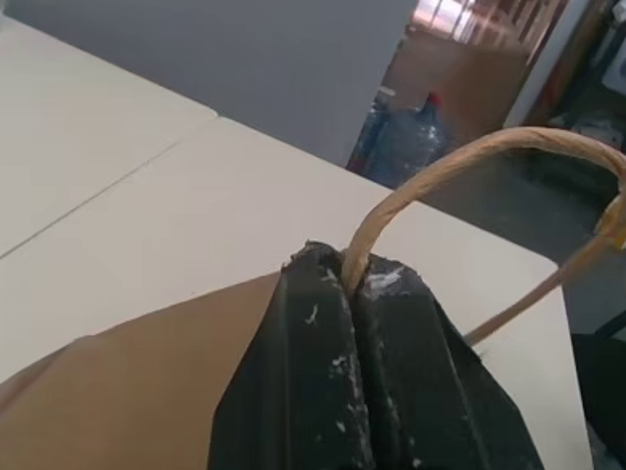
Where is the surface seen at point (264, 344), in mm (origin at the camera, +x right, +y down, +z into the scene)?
(-6, 12, 72)

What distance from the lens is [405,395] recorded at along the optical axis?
0.207 ft

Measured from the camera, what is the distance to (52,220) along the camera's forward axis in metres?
0.422

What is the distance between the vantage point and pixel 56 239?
407 millimetres

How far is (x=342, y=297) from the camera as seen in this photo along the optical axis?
0.077m

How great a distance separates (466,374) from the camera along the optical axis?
0.230 feet

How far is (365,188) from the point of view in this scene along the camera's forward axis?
660 mm

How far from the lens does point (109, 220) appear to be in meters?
0.446

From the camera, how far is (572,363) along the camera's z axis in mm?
494

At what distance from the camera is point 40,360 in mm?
318

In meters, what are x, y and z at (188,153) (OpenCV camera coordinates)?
(-0.116, -0.076, 0.580)
